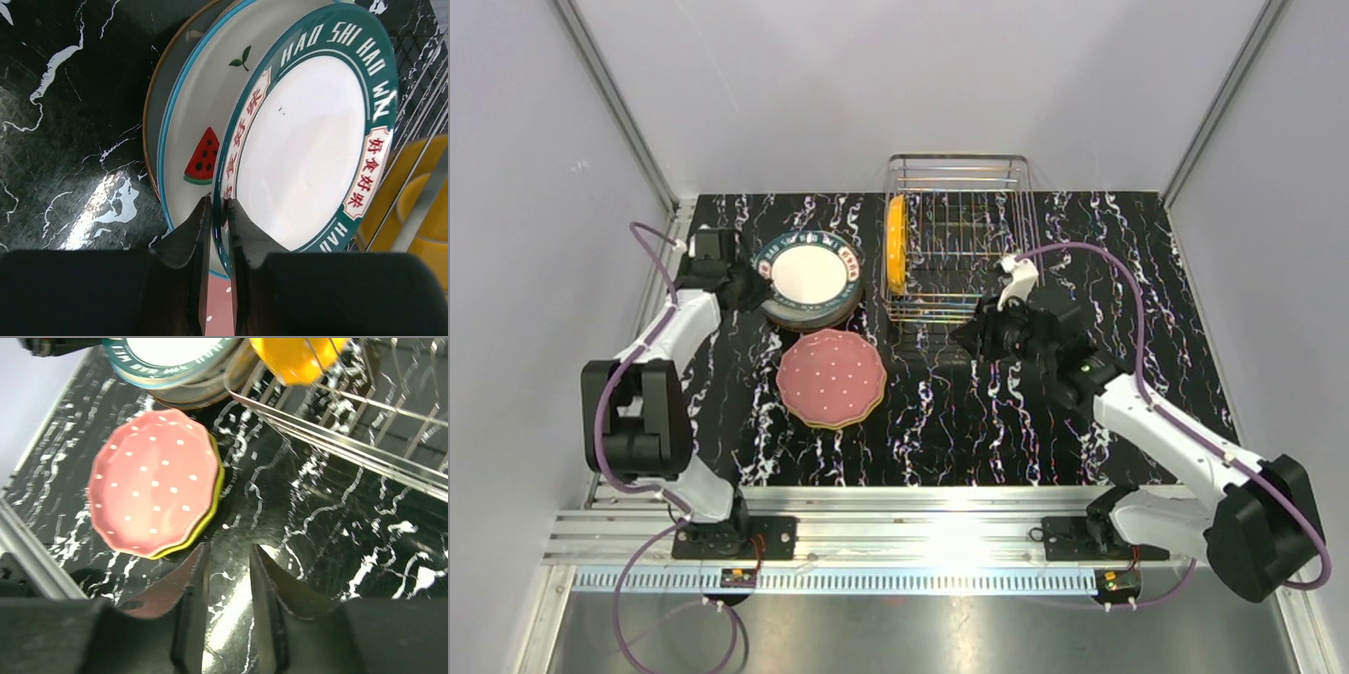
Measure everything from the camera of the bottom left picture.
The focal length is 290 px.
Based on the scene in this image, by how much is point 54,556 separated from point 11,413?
0.35 m

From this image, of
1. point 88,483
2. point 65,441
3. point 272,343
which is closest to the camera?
point 272,343

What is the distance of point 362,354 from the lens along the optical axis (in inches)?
13.41

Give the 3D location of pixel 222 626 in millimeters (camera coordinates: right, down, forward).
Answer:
(-2, 136, 327)

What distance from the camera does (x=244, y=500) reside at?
14.08 inches

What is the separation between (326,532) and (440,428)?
15.0cm

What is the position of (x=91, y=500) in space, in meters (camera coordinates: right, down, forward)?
(-0.184, -0.008, 0.412)

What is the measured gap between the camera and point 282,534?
326mm

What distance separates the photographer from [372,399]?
1.053 feet

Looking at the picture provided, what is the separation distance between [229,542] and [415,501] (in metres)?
0.20

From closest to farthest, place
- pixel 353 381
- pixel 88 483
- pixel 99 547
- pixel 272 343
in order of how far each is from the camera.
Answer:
pixel 272 343 < pixel 353 381 < pixel 99 547 < pixel 88 483

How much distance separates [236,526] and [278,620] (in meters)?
0.28

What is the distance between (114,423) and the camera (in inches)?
19.96

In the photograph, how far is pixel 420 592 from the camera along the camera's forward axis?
0.25 m

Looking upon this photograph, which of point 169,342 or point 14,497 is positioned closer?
point 169,342

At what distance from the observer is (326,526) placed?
307 millimetres

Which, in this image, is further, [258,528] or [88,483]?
[88,483]

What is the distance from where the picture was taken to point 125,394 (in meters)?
0.52

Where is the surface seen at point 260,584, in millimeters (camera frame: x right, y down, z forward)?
(14, 31, 113)

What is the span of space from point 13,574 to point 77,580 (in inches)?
5.94

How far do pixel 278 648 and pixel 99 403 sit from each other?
57.1 cm

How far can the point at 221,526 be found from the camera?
36.2 cm

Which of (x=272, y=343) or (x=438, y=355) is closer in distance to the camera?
(x=272, y=343)
